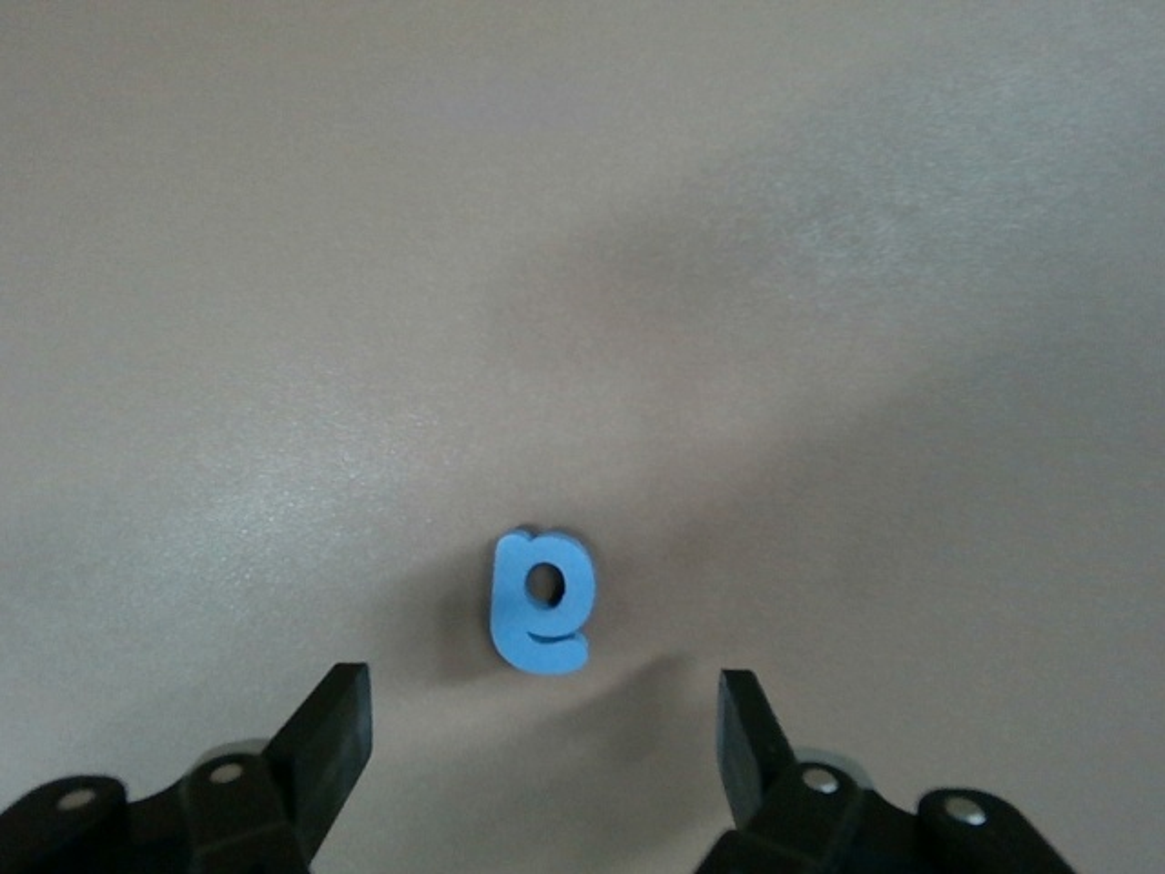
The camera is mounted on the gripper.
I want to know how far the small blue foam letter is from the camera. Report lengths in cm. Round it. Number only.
17
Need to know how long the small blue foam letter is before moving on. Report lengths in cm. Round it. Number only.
3
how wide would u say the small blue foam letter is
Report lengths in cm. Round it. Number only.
2
